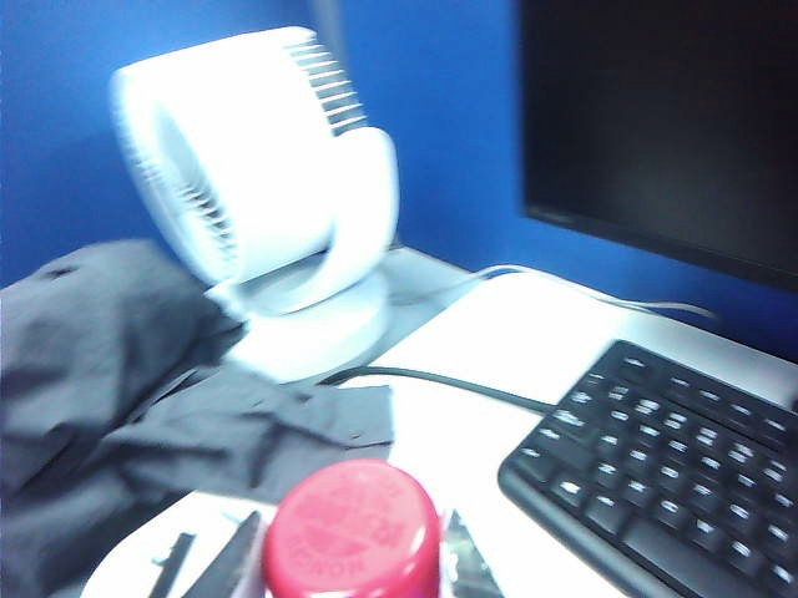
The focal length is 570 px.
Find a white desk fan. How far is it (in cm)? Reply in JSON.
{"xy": [262, 168], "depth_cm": 42.5}
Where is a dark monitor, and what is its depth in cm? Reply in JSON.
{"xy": [661, 102], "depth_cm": 28.9}
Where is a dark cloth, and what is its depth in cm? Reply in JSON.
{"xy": [126, 417], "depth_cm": 39.5}
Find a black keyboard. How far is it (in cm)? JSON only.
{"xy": [661, 470], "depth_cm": 33.5}
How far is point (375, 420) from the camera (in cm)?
41.7
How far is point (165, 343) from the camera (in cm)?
43.5
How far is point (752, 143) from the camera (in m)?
0.268
